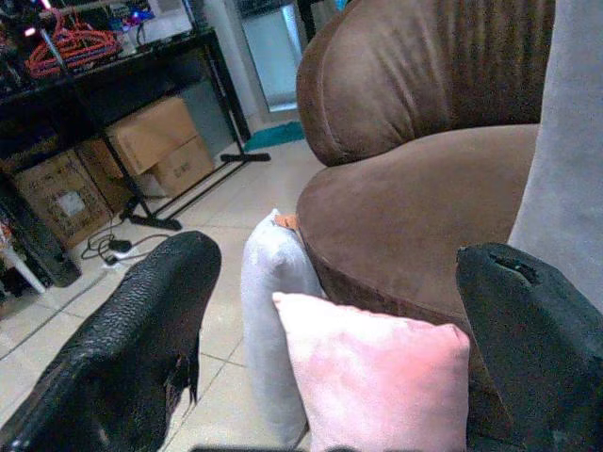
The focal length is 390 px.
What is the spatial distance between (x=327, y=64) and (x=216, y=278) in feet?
2.480

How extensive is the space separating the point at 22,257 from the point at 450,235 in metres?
1.579

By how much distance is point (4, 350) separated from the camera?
1.263 m

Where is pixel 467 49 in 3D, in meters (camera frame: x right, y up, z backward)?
(0.324, 0.356, -0.766)

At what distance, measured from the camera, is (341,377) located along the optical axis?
0.496m

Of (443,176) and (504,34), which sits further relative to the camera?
(504,34)

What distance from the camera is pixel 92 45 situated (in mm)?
1425

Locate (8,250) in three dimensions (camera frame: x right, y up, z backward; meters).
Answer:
(-1.071, -0.086, -1.374)

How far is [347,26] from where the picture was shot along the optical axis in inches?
30.95

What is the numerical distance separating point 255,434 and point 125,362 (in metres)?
0.832

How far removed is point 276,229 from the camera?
728mm

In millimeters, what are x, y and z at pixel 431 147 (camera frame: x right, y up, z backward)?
(244, 154, -745)

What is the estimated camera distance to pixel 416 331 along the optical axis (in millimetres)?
449

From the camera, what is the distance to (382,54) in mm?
787

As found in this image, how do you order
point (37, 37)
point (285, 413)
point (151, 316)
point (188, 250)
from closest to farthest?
point (151, 316) → point (188, 250) → point (285, 413) → point (37, 37)

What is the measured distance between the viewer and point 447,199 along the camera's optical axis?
0.563 meters

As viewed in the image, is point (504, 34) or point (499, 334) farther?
point (504, 34)

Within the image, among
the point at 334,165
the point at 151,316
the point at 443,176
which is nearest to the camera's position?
the point at 151,316

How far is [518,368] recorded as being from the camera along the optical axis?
7.6cm

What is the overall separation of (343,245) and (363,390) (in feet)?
0.701

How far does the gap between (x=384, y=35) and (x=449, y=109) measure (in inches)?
8.22

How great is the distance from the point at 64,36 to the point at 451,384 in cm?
164.1

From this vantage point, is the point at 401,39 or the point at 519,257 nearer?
the point at 519,257
